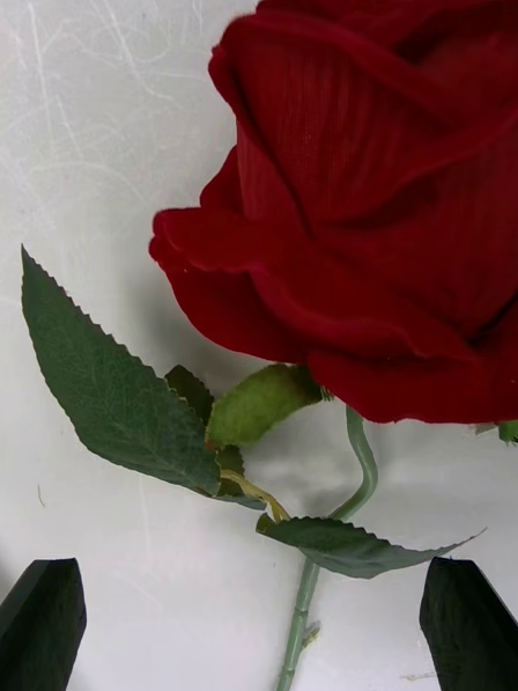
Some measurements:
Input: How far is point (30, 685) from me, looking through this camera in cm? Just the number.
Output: 8.3
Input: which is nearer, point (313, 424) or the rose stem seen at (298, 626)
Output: point (313, 424)
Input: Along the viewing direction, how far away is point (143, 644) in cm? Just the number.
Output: 19.6
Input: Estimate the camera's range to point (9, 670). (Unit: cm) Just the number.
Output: 7.7
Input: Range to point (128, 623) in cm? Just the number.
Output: 19.3
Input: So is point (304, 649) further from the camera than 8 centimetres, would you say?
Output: yes
